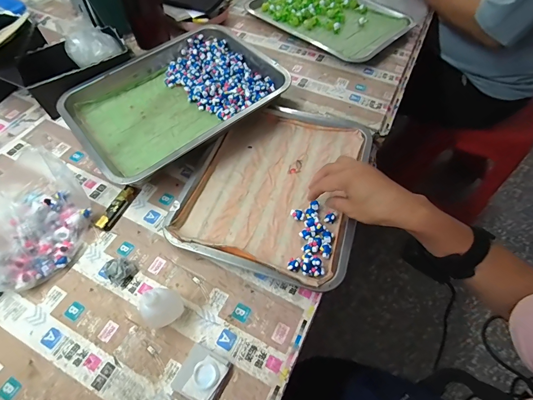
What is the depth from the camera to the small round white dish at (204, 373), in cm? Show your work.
Opposite edges: (206, 359), (206, 390)
Actual size across the line of sight ≈ 3.5 cm
Size in pixels = 390 - 359 = 31 px
Focal length ≈ 310 px
Depth = focal length * actual size / size in pixels = 310 * 3.5 / 31 = 35.0 cm
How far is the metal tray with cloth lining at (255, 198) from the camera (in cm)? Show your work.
Opposite edges: (167, 215), (347, 266)
Actual size across the line of sight ≈ 29.9 cm
Size in pixels = sqrt((347 - 167)^2 + (266 - 215)^2) = 187 px
Depth = focal length * actual size / size in pixels = 310 * 29.9 / 187 = 49.6 cm
